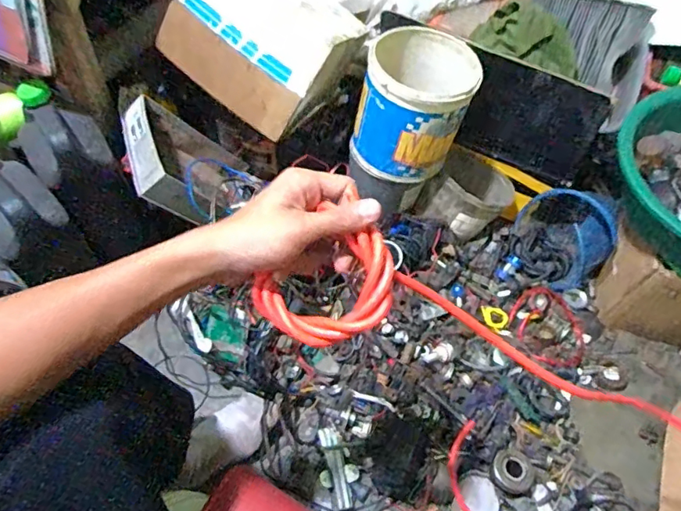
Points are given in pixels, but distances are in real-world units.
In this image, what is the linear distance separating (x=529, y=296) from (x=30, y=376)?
0.865 metres

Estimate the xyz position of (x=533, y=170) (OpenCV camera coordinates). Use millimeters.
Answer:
(367, -163, 989)

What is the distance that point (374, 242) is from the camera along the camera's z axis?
36.8cm

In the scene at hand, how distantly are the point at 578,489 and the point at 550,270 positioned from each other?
0.388 metres

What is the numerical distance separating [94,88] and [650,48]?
37.94 inches

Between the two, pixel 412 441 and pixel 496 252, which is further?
pixel 496 252

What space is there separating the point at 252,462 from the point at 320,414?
136mm

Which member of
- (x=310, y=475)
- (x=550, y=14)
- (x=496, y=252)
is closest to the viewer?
(x=310, y=475)

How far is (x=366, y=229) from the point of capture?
0.368 metres

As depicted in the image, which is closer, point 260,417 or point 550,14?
point 260,417

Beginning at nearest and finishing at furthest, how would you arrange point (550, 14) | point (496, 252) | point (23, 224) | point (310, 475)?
point (23, 224) → point (310, 475) → point (550, 14) → point (496, 252)

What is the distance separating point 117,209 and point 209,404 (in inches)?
13.99

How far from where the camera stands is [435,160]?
89.1cm

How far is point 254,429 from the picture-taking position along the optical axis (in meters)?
0.782

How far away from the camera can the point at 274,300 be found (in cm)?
38.7

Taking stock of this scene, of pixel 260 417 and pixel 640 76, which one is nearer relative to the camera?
pixel 260 417

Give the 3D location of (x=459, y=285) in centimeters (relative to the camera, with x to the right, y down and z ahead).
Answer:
(22.6, 5.7, 98.5)

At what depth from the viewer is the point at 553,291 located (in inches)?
38.51

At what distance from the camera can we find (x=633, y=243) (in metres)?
0.894

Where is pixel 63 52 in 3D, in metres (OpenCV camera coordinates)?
(-0.420, -0.308, 0.754)

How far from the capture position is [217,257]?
13.95 inches

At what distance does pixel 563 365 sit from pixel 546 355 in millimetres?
31

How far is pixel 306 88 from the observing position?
809 mm
